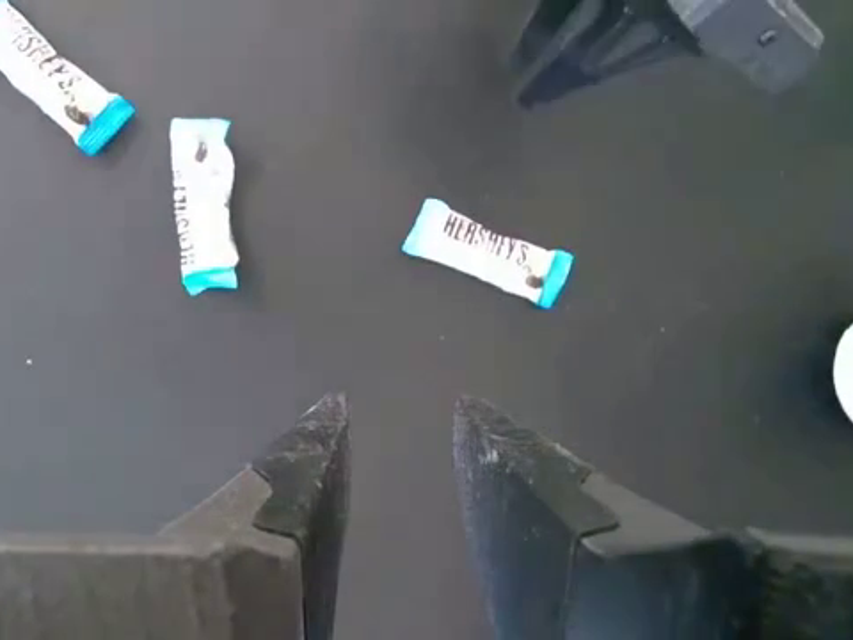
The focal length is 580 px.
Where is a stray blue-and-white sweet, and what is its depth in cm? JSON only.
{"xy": [526, 269], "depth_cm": 33.6}
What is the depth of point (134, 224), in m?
0.310
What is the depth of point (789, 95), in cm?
36.6
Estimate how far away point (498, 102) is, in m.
0.338
